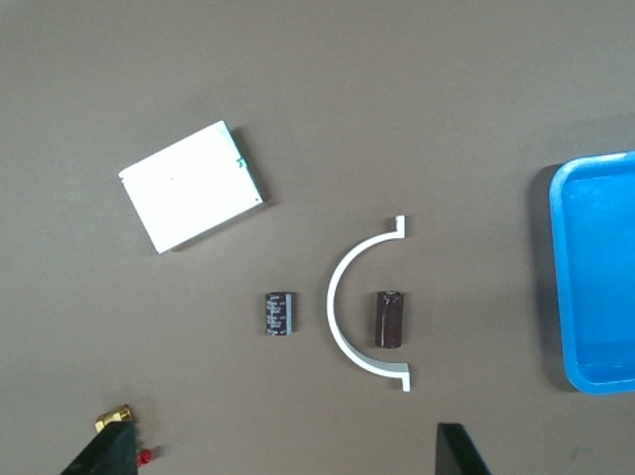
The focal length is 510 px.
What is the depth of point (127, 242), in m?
0.599
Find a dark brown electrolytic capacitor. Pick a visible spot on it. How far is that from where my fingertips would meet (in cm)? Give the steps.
Where the fingertips would meet: pixel (285, 451), depth: about 16.4 cm
Dark brown electrolytic capacitor: pixel (390, 301), depth: about 56.6 cm
Ahead = object depth - fingertip depth = 56.6 - 16.4 = 40.2 cm
Right of the fingertips: about 9.1 cm
Down from the fingertips: about -1.4 cm
Straight-line distance = sqrt(ahead^2 + right^2 + down^2) = sqrt(40.2^2 + 9.1^2 + (-1.4)^2) = 41.2 cm
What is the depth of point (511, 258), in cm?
58.4
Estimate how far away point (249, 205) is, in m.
0.552
